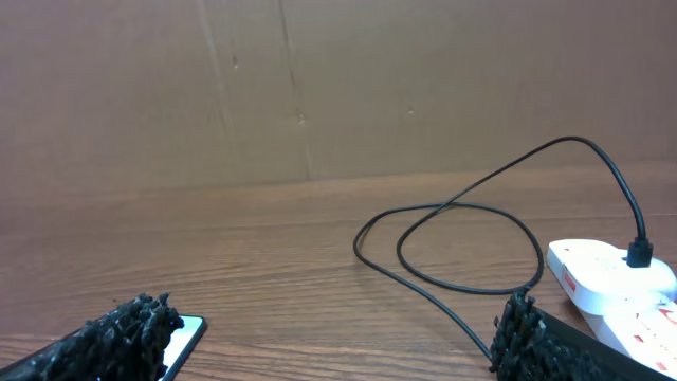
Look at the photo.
the plug along-axis offset from the gripper tips	5.8 in.
the plug sideways correction	Right: 9.2 in.
